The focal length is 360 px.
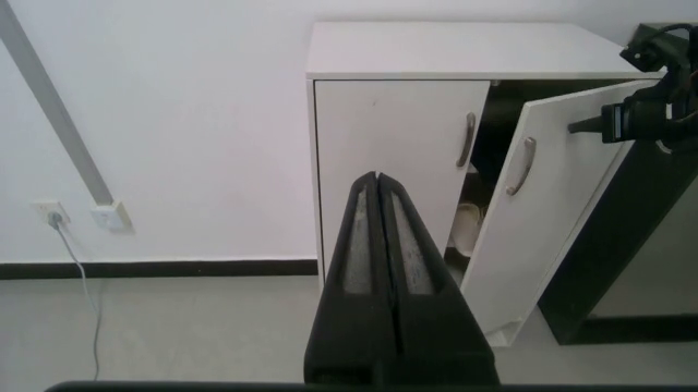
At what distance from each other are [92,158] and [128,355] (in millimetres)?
489

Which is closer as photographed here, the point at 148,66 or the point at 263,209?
the point at 148,66

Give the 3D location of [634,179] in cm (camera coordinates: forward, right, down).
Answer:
(65.8, 53.1, -3.8)

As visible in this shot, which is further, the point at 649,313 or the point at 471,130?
the point at 649,313

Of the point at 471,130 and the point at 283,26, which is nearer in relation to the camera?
the point at 471,130

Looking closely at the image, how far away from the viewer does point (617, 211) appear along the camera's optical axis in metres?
0.696

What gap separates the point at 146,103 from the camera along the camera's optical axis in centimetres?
71.1

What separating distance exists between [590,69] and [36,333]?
51.68 inches

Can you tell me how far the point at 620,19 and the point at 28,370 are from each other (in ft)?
4.877

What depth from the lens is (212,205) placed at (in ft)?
2.894

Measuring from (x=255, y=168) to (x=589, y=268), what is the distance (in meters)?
0.770

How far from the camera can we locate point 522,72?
43.4cm

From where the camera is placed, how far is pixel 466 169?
52.7cm

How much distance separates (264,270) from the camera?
102.9cm

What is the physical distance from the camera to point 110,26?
62.3 cm

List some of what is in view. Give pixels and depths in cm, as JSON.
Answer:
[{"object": "cabinet", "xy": [458, 49], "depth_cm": 49.8}, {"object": "open door", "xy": [545, 207], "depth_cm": 55.9}]

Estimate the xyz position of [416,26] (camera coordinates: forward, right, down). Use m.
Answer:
(0.600, 0.115, -0.291)

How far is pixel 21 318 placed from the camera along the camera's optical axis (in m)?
0.951
